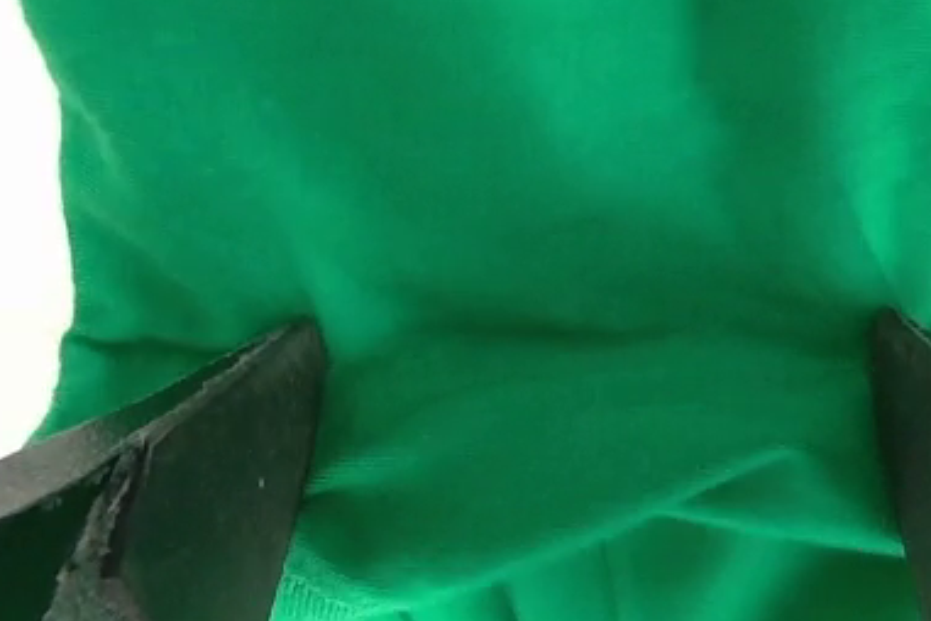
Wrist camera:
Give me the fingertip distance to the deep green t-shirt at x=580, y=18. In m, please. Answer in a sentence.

That's about 0.05 metres.

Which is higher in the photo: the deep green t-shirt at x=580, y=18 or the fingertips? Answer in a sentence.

In the photo, the deep green t-shirt at x=580, y=18 appears higher than the fingertips.

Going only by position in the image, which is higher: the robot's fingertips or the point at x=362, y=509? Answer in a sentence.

The robot's fingertips are higher in the image.

